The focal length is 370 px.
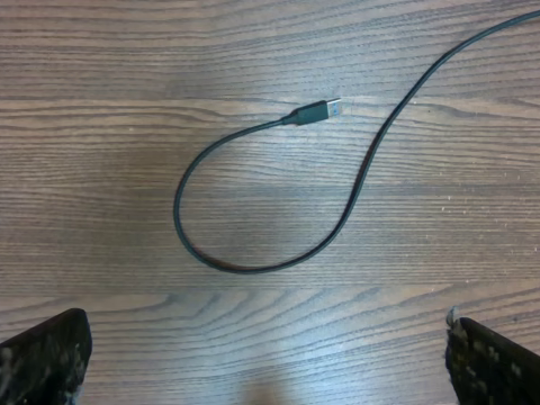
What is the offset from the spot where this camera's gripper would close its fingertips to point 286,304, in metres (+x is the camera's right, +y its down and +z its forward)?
(0.014, 0.056, 0.226)

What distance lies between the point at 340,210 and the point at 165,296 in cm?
16.6

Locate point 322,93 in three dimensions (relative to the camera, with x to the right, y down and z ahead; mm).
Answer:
(42, -88, 296)

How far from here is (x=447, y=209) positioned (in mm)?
317

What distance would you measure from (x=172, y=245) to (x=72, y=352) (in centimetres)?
22.3

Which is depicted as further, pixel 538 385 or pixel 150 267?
pixel 150 267

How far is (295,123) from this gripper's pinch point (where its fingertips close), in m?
0.224

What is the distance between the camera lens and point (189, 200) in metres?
0.303

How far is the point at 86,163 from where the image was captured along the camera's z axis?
294 mm

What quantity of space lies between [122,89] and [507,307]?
0.388 metres

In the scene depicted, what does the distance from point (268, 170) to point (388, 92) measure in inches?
4.63

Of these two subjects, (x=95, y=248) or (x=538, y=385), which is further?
(x=95, y=248)

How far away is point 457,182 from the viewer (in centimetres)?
31.4

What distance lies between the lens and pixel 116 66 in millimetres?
285

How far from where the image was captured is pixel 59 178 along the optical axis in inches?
11.61

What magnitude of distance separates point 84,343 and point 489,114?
1.100ft

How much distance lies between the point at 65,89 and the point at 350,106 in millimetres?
226

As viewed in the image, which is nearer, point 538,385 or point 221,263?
point 538,385

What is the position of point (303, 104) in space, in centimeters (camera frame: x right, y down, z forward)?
(2.7, -8.0, 29.6)

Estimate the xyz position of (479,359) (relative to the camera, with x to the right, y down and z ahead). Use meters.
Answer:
(0.047, 0.035, 0.081)

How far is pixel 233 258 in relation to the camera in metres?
0.312

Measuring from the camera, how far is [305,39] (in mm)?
289

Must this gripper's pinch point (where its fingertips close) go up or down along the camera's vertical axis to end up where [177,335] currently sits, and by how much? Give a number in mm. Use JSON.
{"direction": "down", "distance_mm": 83}

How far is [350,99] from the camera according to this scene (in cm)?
29.8

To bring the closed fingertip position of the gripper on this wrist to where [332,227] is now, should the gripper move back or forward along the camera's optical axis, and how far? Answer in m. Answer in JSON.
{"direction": "forward", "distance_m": 0.218}
